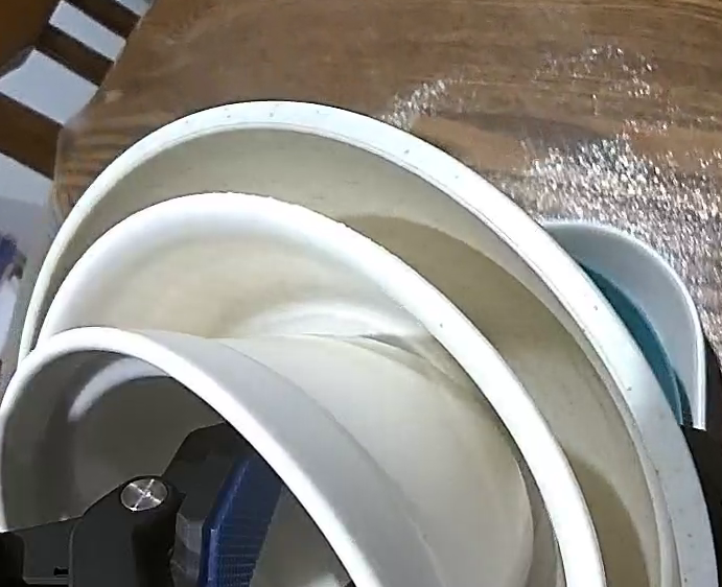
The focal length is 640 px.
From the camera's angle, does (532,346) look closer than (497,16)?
Yes

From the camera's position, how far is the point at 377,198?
0.318 feet

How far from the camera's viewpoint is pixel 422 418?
9.3 cm

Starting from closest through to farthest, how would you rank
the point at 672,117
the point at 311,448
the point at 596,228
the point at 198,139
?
the point at 311,448 < the point at 198,139 < the point at 596,228 < the point at 672,117

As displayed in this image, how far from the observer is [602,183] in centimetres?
19.6

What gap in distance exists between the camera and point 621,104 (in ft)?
0.67

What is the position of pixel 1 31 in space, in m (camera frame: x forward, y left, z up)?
(0.399, 0.276, 0.181)

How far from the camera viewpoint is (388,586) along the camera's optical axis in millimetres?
67

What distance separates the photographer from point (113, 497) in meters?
0.08

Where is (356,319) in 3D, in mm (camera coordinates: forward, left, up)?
(110, 1, -4)

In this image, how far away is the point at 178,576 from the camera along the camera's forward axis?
0.08 meters

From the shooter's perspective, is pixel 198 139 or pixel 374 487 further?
pixel 198 139

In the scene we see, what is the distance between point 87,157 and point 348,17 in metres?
0.19

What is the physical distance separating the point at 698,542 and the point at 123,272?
0.09 m

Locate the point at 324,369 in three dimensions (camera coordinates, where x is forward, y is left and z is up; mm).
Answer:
(91, 5, -11)

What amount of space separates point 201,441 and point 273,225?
0.04 m

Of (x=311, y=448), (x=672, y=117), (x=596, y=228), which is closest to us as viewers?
(x=311, y=448)

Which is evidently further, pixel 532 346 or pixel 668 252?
pixel 668 252

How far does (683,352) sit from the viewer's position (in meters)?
0.14

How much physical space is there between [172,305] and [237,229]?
2.8 centimetres

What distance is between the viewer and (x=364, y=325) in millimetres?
110

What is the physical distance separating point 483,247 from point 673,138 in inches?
5.32
